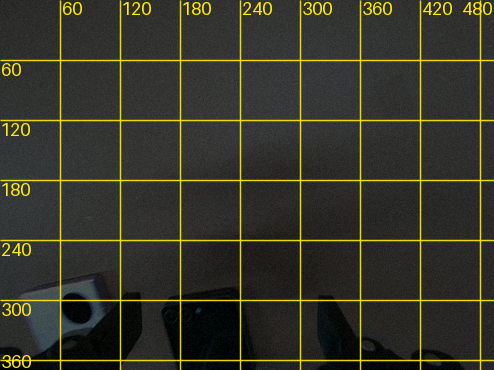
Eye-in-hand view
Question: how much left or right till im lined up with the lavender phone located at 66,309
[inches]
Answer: left: 6.2 inches

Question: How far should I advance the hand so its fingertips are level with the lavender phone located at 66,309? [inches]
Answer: about 4.0 inches

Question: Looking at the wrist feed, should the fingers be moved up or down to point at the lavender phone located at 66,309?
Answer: down

